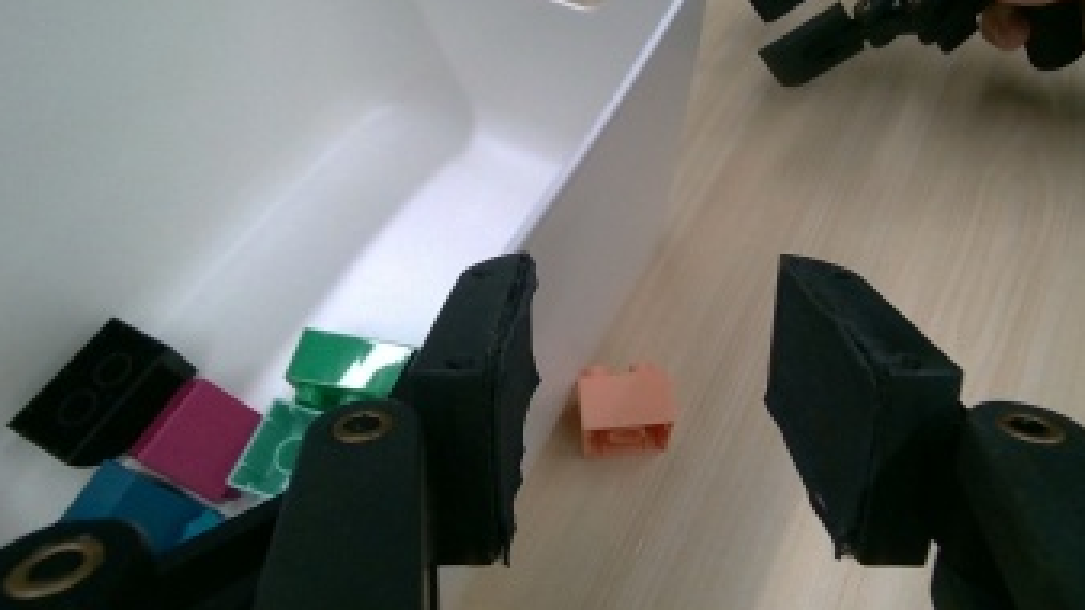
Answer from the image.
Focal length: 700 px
Q1. From this photo, how wide is the small orange plastic brick near (627, 409)?
a: 1.3 inches b: 2.8 inches
A1. a

